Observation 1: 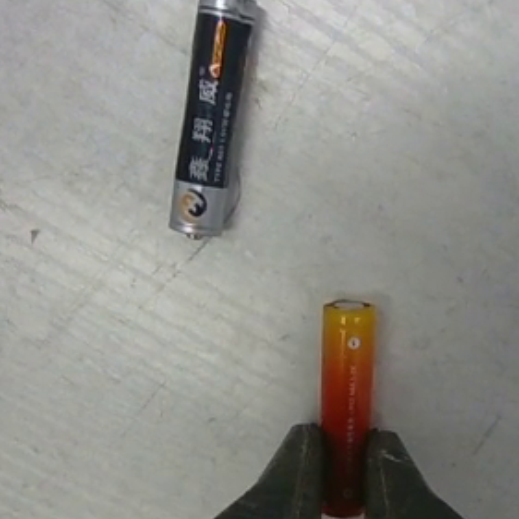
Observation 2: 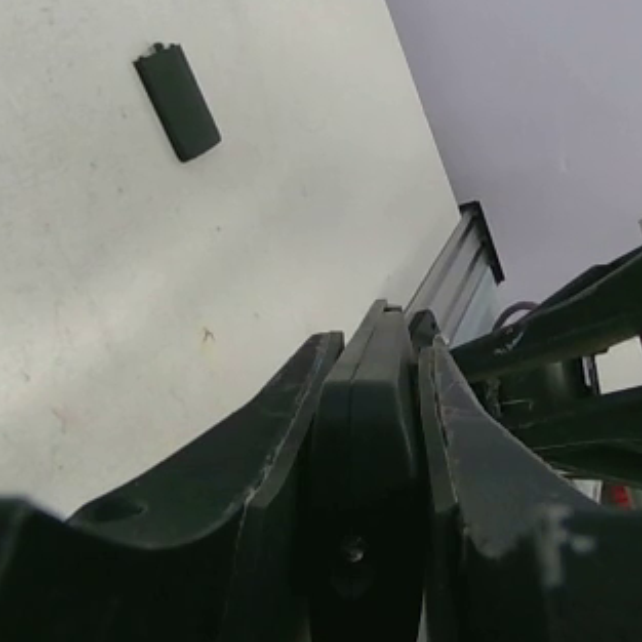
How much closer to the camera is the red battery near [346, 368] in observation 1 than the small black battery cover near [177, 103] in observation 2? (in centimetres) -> 27.6 centimetres
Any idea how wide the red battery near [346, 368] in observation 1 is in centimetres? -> 1.0 centimetres
